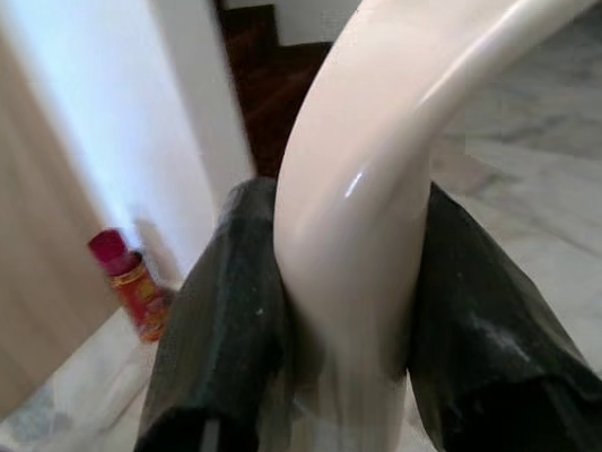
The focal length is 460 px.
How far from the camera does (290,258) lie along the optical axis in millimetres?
62

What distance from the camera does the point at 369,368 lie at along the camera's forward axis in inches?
2.79

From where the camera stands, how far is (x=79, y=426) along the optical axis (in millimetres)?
992

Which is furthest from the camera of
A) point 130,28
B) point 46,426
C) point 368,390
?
point 46,426

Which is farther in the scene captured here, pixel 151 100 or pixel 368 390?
pixel 151 100

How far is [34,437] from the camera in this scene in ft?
3.240

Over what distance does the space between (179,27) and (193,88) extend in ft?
0.354

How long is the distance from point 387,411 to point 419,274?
2.7 cm

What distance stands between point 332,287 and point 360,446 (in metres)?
0.035

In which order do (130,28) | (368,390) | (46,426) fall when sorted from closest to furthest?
1. (368,390)
2. (130,28)
3. (46,426)

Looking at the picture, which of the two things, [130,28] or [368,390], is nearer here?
[368,390]

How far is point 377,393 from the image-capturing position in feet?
0.245

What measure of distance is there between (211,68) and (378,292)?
0.877 m

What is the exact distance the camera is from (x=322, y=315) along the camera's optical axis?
65 millimetres

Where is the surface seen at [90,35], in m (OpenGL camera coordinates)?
(-0.389, 0.353, -0.817)

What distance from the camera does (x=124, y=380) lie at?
107.7 centimetres

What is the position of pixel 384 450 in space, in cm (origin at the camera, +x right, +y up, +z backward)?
(1.5, -4.0, -8.5)

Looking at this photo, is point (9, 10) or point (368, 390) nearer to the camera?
point (368, 390)

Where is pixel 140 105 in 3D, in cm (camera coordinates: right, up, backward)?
(-30.9, 23.3, -86.3)

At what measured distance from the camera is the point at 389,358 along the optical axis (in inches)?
2.81

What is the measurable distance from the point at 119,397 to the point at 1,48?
2.608 feet

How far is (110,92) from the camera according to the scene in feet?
2.868

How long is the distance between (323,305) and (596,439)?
5.2cm
